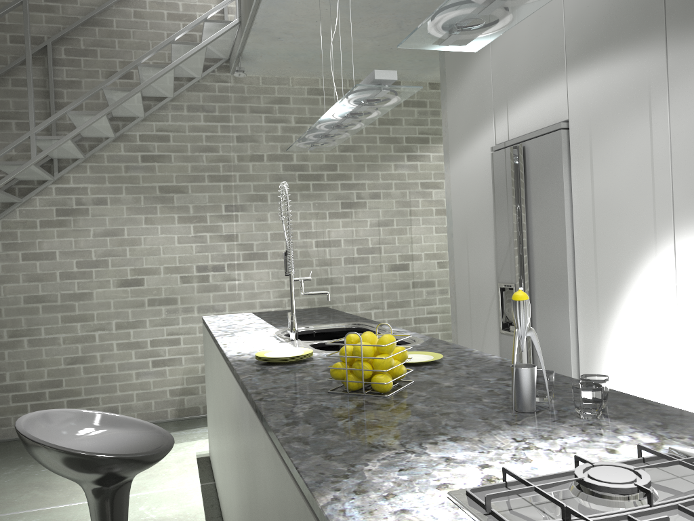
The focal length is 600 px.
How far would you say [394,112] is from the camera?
5763 millimetres

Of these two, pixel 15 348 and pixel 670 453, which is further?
pixel 15 348

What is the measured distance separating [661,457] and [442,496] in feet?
1.23

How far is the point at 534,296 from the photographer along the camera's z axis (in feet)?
11.7

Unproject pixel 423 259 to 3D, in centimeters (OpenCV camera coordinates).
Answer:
(75, -1, 585)

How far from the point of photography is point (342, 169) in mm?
5616

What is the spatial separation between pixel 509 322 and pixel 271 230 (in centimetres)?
239

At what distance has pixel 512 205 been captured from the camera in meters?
3.69

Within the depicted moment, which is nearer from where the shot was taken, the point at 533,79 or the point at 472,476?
the point at 472,476

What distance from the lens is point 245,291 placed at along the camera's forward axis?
536cm

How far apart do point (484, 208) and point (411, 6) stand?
1.45 m

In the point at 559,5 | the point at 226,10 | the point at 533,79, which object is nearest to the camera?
the point at 559,5

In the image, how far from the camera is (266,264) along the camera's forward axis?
5413 millimetres

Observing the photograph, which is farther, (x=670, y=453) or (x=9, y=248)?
(x=9, y=248)

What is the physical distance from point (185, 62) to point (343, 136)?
6.56ft

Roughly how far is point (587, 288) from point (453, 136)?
1.80 meters

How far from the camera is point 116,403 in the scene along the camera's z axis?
199 inches

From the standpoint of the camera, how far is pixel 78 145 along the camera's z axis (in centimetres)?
497

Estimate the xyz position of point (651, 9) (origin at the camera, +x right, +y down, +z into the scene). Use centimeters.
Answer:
(135, -111, 266)

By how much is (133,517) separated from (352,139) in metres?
3.68

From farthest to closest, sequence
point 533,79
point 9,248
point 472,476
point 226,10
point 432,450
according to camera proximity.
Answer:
1. point 226,10
2. point 9,248
3. point 533,79
4. point 432,450
5. point 472,476

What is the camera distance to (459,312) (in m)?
4.58

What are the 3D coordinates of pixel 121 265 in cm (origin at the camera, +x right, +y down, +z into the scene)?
(-190, 4, 506)
